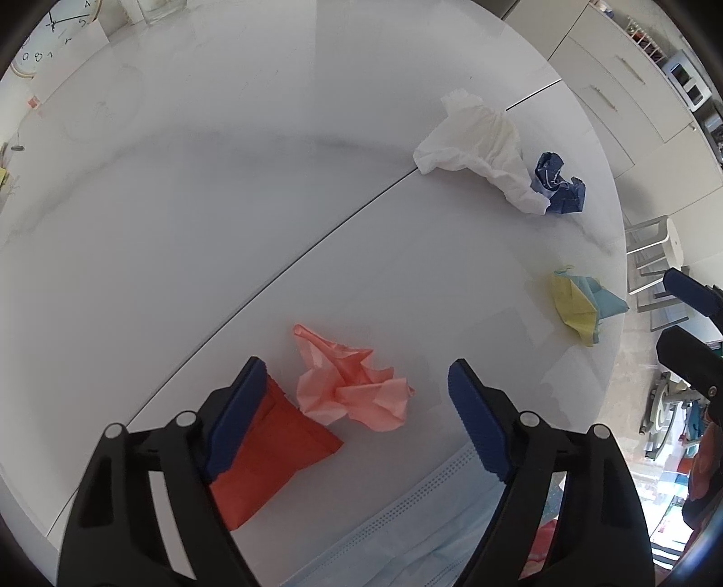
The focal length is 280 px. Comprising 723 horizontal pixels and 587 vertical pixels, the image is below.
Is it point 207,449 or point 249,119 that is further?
point 249,119

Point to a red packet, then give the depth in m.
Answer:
[267, 446], 0.104 m

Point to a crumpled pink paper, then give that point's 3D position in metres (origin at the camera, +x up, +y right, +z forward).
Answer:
(348, 388), at (-0.039, -0.003, 0.113)

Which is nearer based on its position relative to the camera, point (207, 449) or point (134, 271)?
point (207, 449)

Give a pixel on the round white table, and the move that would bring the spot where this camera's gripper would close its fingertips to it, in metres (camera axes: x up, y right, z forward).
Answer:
(225, 203), offset (0.087, -0.075, 0.012)

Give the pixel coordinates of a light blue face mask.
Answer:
[406, 542]

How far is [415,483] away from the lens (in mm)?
123

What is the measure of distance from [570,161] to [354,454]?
29.2 centimetres

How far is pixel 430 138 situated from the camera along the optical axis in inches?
6.19

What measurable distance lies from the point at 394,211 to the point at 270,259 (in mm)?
72

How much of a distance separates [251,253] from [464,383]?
119mm

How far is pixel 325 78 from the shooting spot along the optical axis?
0.552 feet

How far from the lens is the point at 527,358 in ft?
0.463

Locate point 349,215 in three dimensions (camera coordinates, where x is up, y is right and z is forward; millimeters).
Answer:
(43, -3, 147)

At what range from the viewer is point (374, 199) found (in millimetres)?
150

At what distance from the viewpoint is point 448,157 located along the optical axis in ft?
0.481

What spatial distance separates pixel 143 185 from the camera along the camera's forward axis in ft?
0.460

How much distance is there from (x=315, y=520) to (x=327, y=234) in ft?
0.517

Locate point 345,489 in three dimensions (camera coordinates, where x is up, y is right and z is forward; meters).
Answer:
(-0.102, -0.006, 0.119)

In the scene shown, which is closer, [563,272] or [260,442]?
[260,442]

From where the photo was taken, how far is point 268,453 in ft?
0.340
